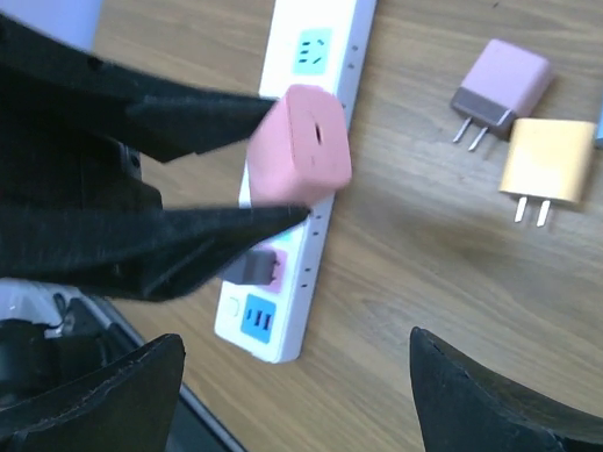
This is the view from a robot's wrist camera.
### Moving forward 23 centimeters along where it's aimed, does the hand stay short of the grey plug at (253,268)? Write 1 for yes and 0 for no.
0

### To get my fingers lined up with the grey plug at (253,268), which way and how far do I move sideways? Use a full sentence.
For the fingers to line up with the grey plug at (253,268), the hand should shift 3.7 centimeters to the left.

